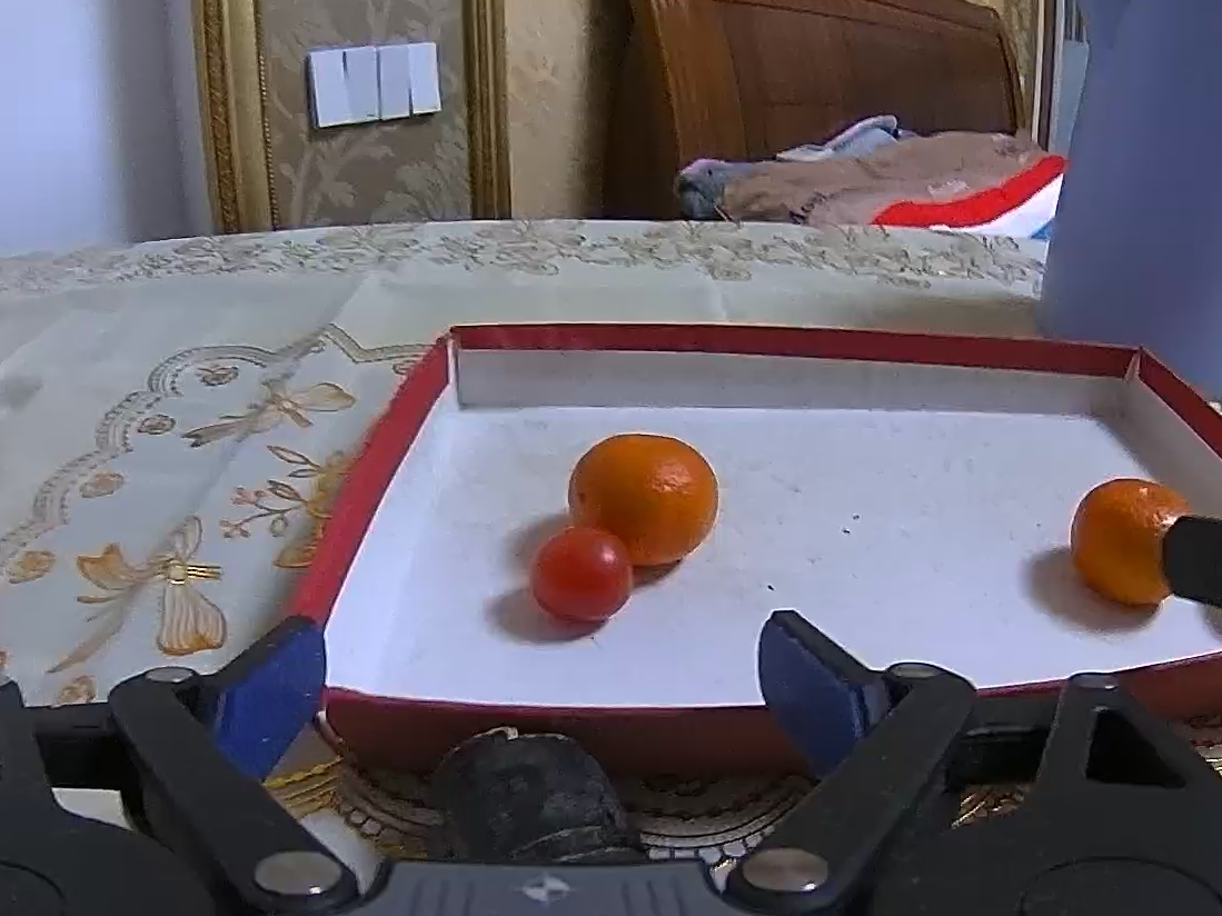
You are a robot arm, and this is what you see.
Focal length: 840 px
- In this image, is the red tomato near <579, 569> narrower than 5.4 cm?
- Yes
